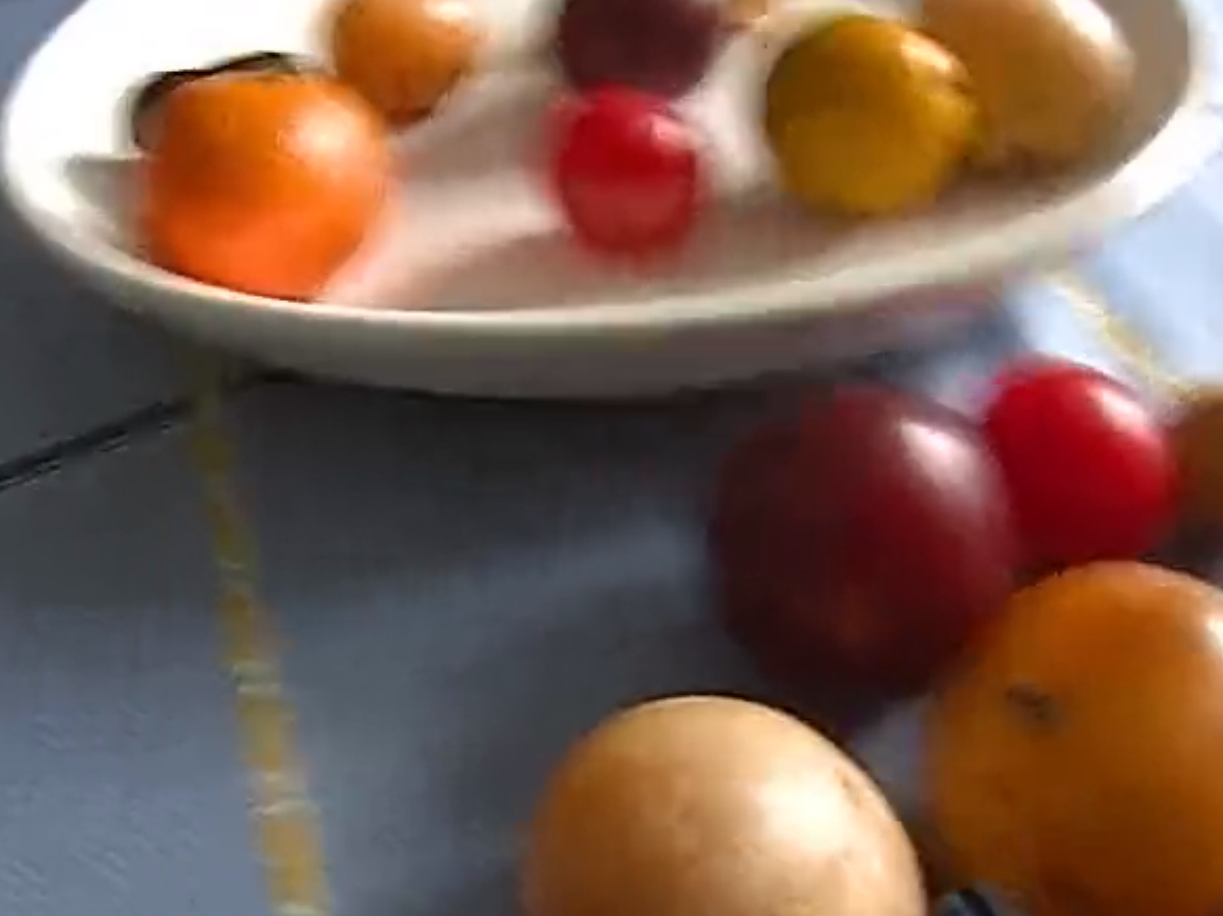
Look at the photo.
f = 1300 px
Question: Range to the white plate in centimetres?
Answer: 23.2 centimetres

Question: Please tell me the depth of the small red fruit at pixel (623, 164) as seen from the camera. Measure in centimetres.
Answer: 21.0 centimetres

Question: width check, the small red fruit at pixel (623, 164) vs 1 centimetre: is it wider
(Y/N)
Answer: Y

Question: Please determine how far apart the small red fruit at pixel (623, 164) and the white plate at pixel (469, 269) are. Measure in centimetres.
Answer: 3.6 centimetres

